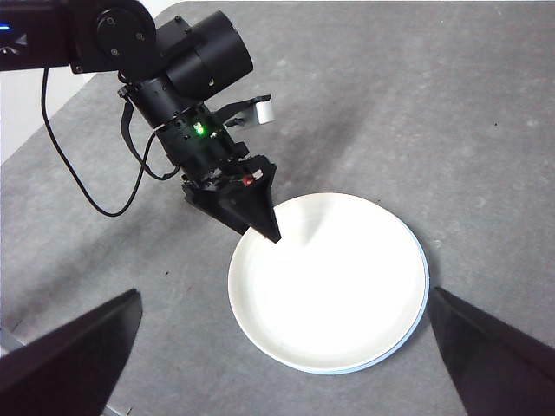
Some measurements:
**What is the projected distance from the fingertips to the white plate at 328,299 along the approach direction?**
24.8cm

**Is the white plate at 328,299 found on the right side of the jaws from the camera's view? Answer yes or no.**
Yes

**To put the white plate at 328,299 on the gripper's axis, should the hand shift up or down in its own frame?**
Down

